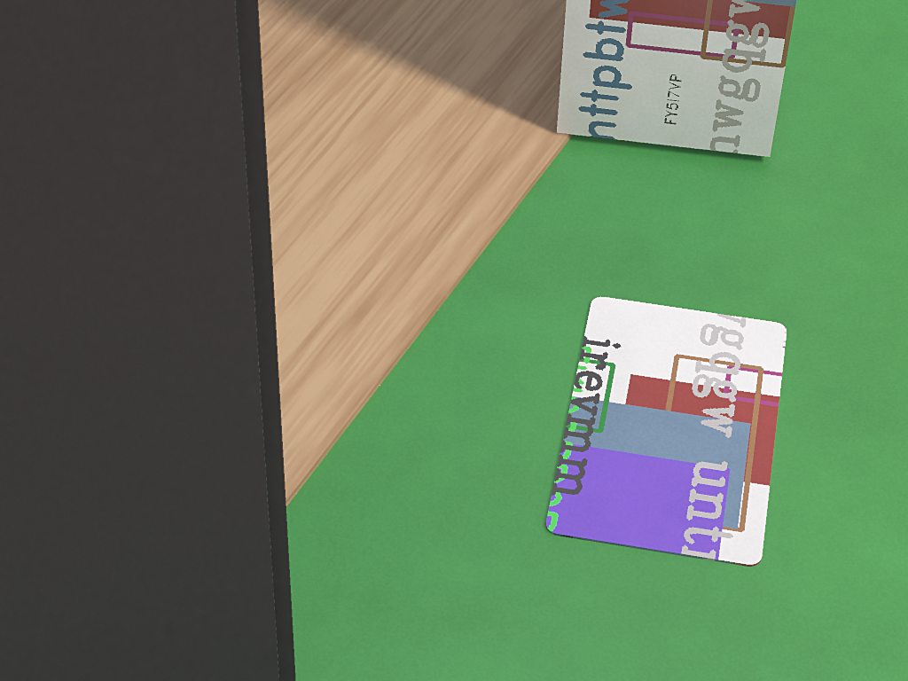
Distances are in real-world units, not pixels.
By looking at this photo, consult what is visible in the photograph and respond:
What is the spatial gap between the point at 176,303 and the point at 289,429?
184 mm

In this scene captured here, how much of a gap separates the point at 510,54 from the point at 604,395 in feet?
0.476

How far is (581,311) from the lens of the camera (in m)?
0.575

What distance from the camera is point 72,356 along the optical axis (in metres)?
0.365

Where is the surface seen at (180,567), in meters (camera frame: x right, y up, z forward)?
(-0.054, -0.044, 0.409)

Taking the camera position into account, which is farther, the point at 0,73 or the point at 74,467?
the point at 74,467

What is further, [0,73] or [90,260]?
[90,260]

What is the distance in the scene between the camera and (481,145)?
2.035 ft

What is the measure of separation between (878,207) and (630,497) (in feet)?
0.451

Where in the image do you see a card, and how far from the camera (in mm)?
(670, 432), 544 mm

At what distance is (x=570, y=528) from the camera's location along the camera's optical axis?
52.0cm

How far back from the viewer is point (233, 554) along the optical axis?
1.339ft

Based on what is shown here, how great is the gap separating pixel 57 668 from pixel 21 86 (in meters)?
0.152

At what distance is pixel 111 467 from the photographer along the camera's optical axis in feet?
1.268

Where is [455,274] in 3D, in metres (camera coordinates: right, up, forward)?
(0.000, 0.018, 0.581)

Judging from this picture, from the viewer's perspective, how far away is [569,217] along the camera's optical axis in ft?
1.976

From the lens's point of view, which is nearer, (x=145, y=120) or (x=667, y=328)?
(x=145, y=120)

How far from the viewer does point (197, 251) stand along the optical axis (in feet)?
1.148
